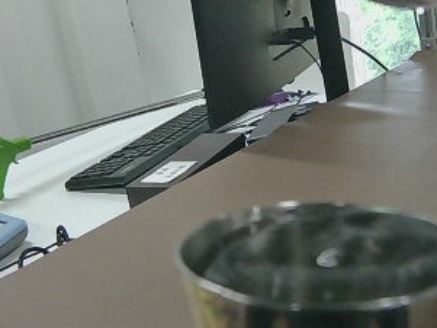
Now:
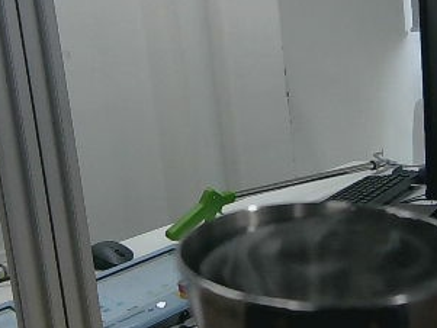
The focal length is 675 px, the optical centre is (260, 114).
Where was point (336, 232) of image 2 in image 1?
moved
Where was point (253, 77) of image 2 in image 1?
[94, 8]
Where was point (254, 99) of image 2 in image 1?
[99, 31]
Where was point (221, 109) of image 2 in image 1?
[66, 45]
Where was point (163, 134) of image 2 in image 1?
[8, 76]
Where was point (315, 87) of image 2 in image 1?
[163, 14]
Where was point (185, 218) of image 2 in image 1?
out of view
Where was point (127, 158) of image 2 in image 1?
out of view
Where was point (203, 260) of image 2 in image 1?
on the gripper
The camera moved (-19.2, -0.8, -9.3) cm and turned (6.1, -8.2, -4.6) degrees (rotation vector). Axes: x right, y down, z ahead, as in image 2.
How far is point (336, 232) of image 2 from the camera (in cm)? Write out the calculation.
Match in image 1: it moved, so can't triangulate
Depth by eye: about 13.1 cm
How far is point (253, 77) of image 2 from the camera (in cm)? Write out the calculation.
Match in image 1: (94, 8)
Lens distortion: small
Corrected for the turn = (94, 8) rotated by (-6.1, 8.2, 4.6) degrees = (201, 74)
Parallax in x = 201 - 253 = -52 px
Pixels from centre = 201 - 260 = -59 px
Depth = (focal length * move right - pixels from centre * move ahead) / parallax = (675 * (-19.2) - (-59) * (-9.3)) / (-52) = (-12960 - 548.7) / (-52) = -13508.7 / (-52) = 259.8 cm
